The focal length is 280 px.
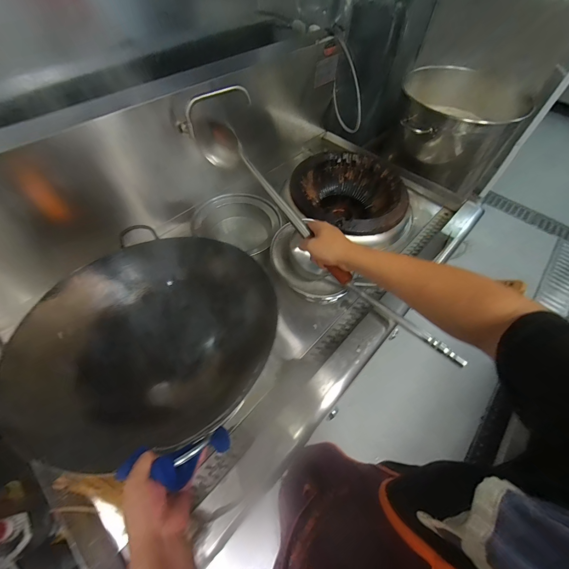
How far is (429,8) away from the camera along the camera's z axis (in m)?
1.453

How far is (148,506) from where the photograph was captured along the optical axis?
1.075 feet

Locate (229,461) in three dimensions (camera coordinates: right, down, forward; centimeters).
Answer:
(-12.7, 41.0, 64.5)

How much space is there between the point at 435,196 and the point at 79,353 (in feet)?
4.328

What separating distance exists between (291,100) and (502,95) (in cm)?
89.5

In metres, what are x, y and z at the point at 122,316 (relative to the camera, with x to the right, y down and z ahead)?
(-0.403, 0.080, 0.694)

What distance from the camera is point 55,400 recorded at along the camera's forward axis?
0.525 metres

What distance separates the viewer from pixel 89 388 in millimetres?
582

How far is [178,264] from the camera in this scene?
75.4 cm

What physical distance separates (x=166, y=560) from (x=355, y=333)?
0.593 meters

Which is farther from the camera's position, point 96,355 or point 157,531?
point 96,355

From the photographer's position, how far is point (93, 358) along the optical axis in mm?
617

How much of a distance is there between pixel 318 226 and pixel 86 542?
0.734 metres

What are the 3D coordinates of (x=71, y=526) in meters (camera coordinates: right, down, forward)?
(-0.402, 0.456, 0.525)

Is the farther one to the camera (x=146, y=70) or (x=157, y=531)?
(x=146, y=70)

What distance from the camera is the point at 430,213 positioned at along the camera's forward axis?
1220mm

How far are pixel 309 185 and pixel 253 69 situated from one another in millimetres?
677

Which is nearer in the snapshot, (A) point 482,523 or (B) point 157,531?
(A) point 482,523

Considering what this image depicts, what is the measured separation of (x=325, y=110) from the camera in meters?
1.354

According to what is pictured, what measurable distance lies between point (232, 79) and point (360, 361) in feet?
4.495

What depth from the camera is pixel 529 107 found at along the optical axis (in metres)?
1.122

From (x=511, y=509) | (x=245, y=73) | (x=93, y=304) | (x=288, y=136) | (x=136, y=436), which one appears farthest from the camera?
(x=288, y=136)

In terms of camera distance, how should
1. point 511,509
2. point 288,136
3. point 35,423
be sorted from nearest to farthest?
point 511,509 → point 35,423 → point 288,136
